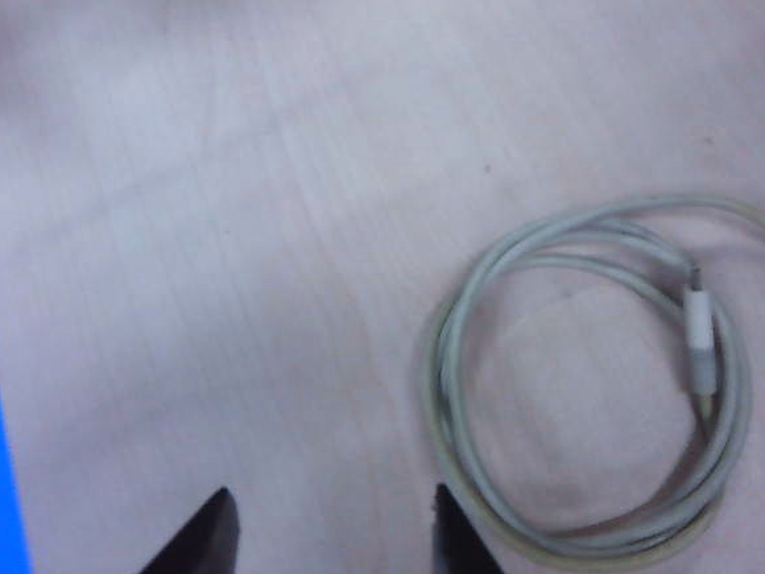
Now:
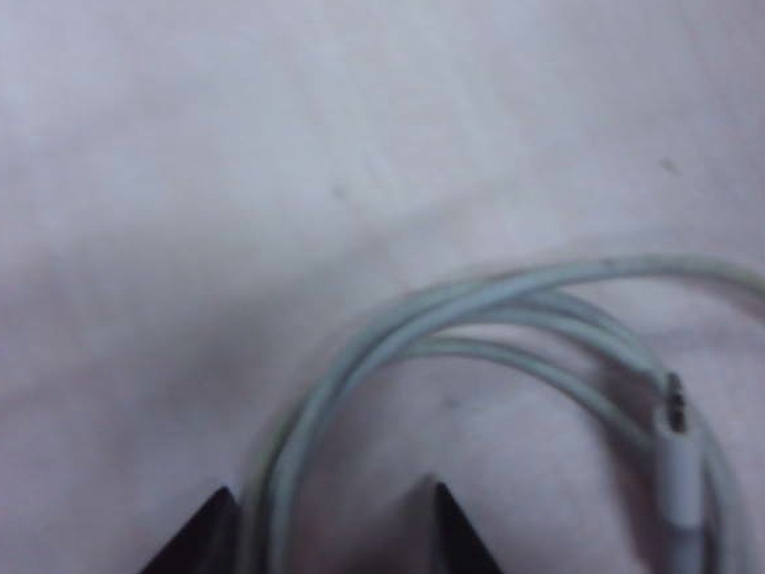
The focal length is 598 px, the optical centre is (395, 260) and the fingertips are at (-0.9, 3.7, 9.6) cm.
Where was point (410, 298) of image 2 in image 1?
[531, 223]
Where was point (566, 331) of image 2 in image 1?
[628, 246]
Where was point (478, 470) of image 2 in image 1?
[578, 335]
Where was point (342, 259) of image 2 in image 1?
[492, 209]
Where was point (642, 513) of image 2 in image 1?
[684, 363]
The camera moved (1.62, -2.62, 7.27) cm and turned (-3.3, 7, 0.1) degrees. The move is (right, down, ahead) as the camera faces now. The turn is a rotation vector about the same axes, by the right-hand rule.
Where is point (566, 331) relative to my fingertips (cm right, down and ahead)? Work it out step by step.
Same point in image 1: (628, 246)
Lens distortion: small
Without the rotation = (628, 246) rotated by (3.3, -7, -0.1) degrees = (548, 212)
Parallax in y = 212 - 331 = -119 px
Pixels from centre = 212 - 260 = -48 px
Depth = (focal length · move down - pixels from centre · move ahead) / parallax = (598 · (-2.62) - (-48) · 7.27) / (-119) = (-1566.76 - (-348.96)) / (-119) = -1217.8 / (-119) = 10.2 cm
Right of the camera = (x - centre x) · depth / focal length = (566 - 395) · 10.2 / 598 = 2.9 cm
Down from the camera = (y - centre y) · depth / focal length = (331 - 260) · 10.2 / 598 = 1.2 cm
Offset = (right, down, depth) - fingertips = (2.9, 1.2, 10.2) - (-0.9, 3.7, 9.6) = (3.8, -2.5, 0.6) cm
If I closed now, would that point be between the fingertips? no
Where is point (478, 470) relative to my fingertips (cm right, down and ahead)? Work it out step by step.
Same point in image 1: (578, 335)
Lens distortion: small
Without the rotation = (578, 335) rotated by (3.3, -7, -0.1) degrees = (500, 298)
Parallax in y = 298 - 470 = -172 px
Pixels from centre = 298 - 260 = 38 px
Depth = (focal length · move down - pixels from centre · move ahead) / parallax = (598 · (-2.62) - 38 · 7.27) / (-172) = (-1566.76 - 276.26) / (-172) = -1843.02 / (-172) = 10.7 cm
Right of the camera = (x - centre x) · depth / focal length = (478 - 395) · 10.7 / 598 = 1.5 cm
Down from the camera = (y - centre y) · depth / focal length = (470 - 260) · 10.7 / 598 = 3.8 cm
Offset = (right, down, depth) - fingertips = (1.5, 3.8, 10.7) - (-0.9, 3.7, 9.6) = (2.4, 0.1, 1.1) cm
If I closed now, would that point be between the fingertips? maybe
